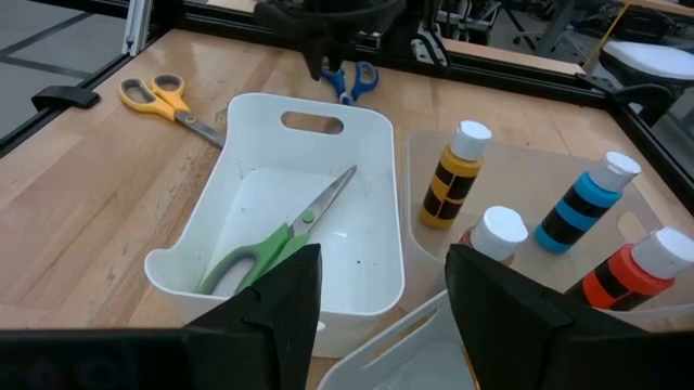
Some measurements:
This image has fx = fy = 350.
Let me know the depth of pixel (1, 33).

Roughly 78.4in

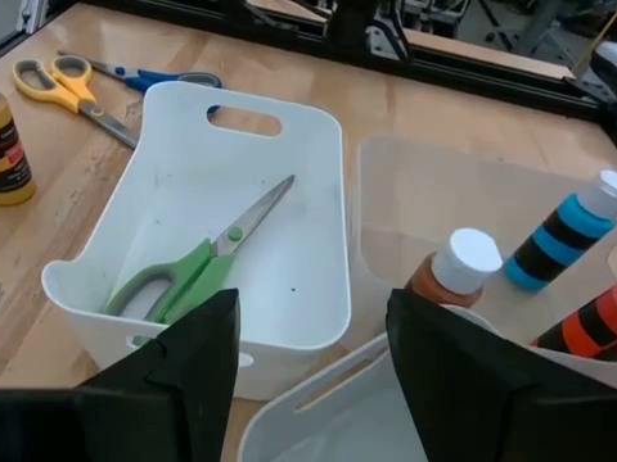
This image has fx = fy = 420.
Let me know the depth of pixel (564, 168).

Roughly 19.4in

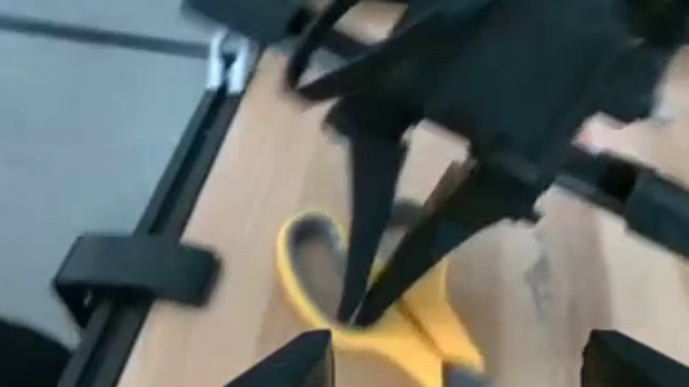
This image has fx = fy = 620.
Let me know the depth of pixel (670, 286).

Roughly 9.8in

